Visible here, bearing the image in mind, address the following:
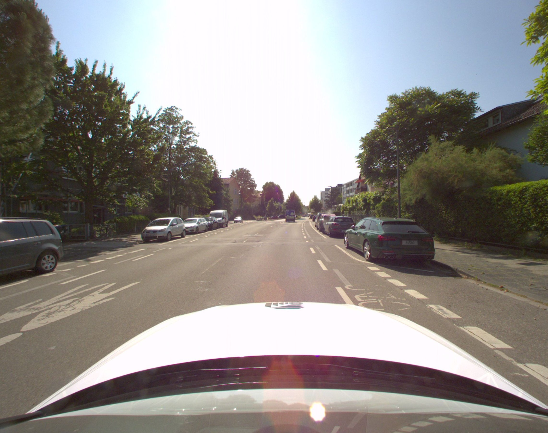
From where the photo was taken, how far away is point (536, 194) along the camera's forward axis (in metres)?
6.77

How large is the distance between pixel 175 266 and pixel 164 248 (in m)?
4.82

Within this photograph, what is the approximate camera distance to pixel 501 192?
798cm

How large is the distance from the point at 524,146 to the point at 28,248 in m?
16.9

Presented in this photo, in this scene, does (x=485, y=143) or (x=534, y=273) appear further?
(x=485, y=143)

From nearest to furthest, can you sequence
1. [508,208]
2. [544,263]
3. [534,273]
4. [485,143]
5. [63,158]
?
[534,273] → [544,263] → [508,208] → [485,143] → [63,158]

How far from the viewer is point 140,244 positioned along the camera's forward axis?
1359 centimetres

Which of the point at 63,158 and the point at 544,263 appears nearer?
the point at 544,263

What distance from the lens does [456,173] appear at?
935 cm

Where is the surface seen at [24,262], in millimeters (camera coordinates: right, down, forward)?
(-6754, 1233, 6524)

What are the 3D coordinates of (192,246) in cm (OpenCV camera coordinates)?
(-406, 147, 1180)

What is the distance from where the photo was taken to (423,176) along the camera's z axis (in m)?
10.5

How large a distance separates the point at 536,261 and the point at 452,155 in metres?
6.30

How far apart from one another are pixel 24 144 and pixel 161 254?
6.61 m

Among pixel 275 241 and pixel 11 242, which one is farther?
pixel 275 241

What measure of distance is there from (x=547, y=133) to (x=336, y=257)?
8.35 meters

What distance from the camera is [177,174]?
34174 mm

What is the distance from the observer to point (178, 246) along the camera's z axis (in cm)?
1176

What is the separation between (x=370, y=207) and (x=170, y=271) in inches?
815

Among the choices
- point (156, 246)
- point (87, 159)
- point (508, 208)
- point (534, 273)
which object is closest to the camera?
point (534, 273)

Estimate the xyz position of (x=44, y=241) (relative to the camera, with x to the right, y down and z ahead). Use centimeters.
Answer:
(-688, 76, 721)

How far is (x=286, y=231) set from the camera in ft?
66.5

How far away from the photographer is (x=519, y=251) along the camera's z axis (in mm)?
7386
